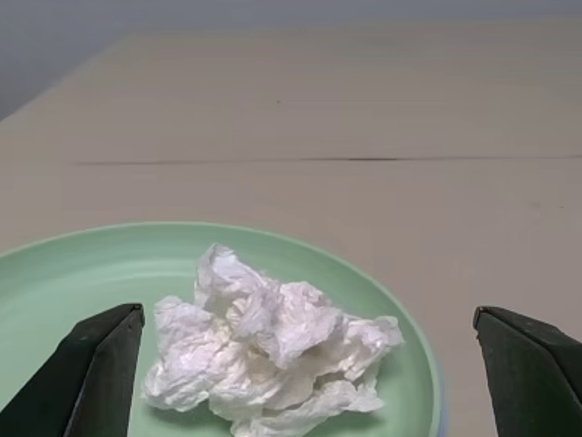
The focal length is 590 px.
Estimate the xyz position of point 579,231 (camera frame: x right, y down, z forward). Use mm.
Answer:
(156, 7, 326)

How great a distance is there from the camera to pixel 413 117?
1.698 ft

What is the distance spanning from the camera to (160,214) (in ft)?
1.176

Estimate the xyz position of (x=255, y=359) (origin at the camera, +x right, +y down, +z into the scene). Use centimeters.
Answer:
(-1.1, 4.4, 17.9)

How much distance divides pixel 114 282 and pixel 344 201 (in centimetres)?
16.2

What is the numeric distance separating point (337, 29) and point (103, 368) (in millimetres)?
909

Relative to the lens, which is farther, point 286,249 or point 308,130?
point 308,130

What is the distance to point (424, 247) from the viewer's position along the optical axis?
31.4cm

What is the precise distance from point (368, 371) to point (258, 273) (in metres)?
0.050

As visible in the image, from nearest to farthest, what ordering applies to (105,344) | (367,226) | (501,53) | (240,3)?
(105,344)
(367,226)
(501,53)
(240,3)

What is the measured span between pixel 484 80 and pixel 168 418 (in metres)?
0.536

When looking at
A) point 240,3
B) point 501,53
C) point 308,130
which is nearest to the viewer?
point 308,130

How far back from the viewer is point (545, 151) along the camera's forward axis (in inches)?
17.10

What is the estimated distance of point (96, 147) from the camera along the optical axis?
1.573ft

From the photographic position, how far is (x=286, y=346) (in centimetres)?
17.7

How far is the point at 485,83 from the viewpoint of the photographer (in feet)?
2.020

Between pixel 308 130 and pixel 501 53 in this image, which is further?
pixel 501 53

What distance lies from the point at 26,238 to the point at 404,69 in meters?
0.478

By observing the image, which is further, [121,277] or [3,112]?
[3,112]

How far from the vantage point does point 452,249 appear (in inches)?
12.28

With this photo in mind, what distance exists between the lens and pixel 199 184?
15.66 inches

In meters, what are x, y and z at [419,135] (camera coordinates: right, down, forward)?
(0.102, -0.065, 0.477)

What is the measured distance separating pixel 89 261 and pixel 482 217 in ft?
0.715
